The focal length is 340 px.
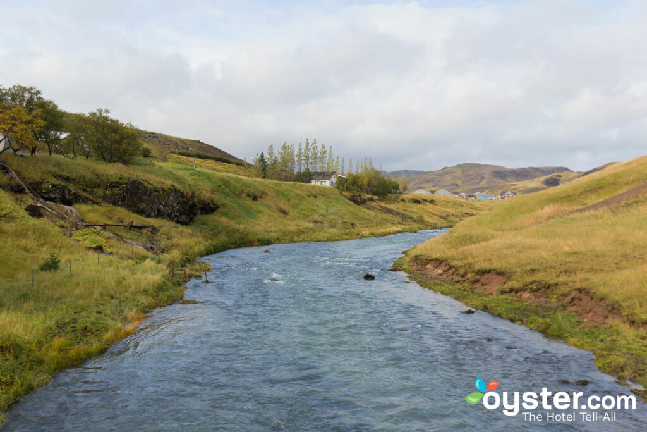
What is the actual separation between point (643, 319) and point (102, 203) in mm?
48074

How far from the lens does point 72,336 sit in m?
13.2

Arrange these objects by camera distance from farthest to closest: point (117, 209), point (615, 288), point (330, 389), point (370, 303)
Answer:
point (117, 209), point (370, 303), point (615, 288), point (330, 389)

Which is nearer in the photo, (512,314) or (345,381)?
(345,381)

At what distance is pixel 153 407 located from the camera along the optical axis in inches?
375

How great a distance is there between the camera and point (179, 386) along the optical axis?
10672 millimetres

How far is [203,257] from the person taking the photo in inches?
1534

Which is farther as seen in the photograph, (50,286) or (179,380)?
(50,286)

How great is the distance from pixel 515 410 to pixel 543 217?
31812mm

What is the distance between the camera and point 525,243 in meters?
25.3

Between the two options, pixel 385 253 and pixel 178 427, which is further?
pixel 385 253

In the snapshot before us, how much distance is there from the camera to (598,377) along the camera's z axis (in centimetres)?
1068

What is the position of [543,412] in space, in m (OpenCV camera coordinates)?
(5.86, 5.24, 9.09)

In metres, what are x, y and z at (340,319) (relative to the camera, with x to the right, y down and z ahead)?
(0.88, 5.22, 17.17)

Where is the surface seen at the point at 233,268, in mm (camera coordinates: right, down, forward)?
(-8396, 4890, 31797)

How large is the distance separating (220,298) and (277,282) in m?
5.74

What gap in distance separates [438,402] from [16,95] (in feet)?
171

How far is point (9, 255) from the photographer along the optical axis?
763 inches

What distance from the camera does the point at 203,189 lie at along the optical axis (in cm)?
6631

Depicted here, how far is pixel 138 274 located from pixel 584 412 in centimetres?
2334

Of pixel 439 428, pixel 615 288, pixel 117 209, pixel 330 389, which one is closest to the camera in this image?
pixel 439 428

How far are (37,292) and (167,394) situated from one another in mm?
10318

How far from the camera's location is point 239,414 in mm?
9156
